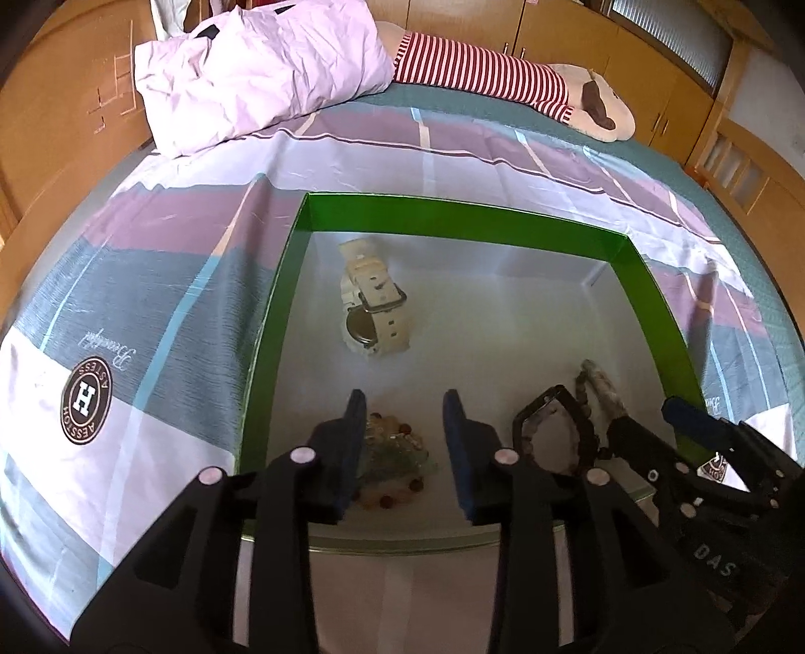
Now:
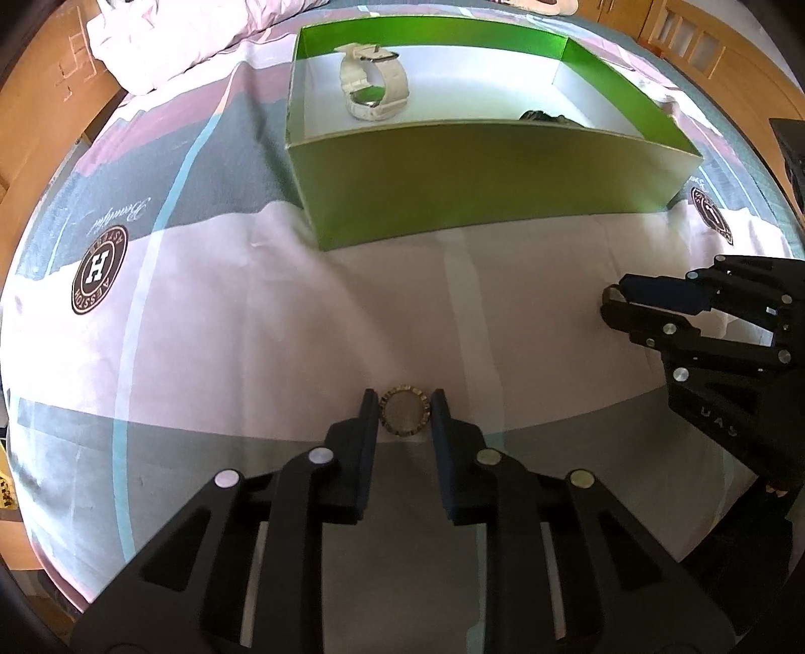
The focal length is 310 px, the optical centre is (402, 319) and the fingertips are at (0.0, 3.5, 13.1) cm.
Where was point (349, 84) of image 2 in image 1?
[350, 294]
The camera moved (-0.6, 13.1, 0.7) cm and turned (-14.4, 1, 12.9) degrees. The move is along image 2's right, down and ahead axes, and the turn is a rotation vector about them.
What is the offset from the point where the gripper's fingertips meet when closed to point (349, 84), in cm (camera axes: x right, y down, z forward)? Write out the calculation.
Match in image 1: (350, 294)
Lens distortion: too large to triangulate
Estimated depth: about 19.6 cm
Right of the camera: about -4.3 cm
Down from the camera: about -19.2 cm
From the fingertips = (right, down, depth) - fingertips = (-4.3, -19.2, 19.6) - (0.0, 3.5, 13.1) = (-4.3, -22.7, 6.5) cm
Between the fingers? no
